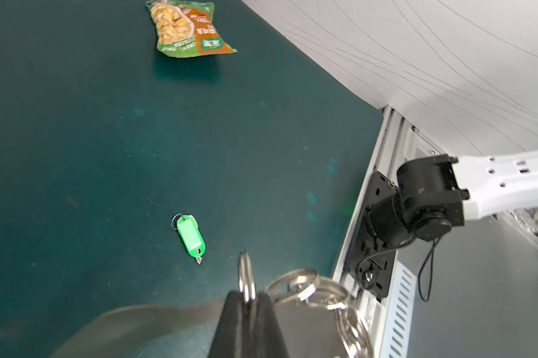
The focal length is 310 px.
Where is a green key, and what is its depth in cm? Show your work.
Location: (188, 228)
Opposite edges: (181, 215), (201, 255)
Apparent size = √((201 − 181)² + (255 − 215)²) = 45 px
Actual size ≈ 5.0 cm
Depth = focal length × actual size / apparent size = 310 × 5.0 / 45 = 34.4 cm
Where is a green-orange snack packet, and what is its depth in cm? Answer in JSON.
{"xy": [188, 37], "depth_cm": 51.0}
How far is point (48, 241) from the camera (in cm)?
30.5
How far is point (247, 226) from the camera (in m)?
0.403
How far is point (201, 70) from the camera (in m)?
0.518
